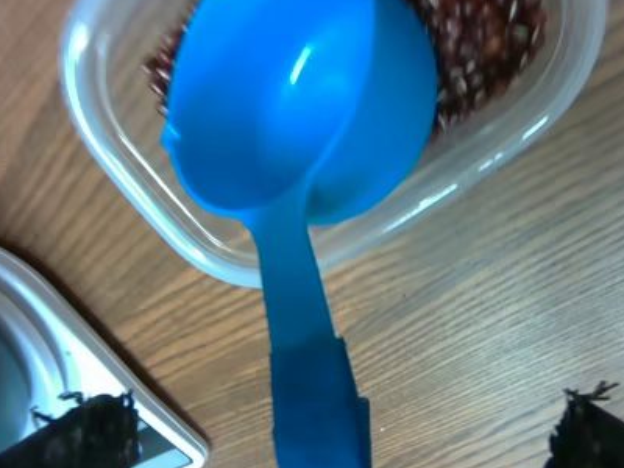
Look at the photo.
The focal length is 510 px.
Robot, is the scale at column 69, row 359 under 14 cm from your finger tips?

no

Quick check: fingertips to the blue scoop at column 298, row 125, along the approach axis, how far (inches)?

4.3 in

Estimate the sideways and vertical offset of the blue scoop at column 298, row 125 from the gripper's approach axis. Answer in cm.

2.0 cm left, 3.2 cm up

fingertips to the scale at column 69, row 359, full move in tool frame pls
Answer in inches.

6.6 in left, 4.6 in down, 6.6 in forward

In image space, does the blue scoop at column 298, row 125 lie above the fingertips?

yes

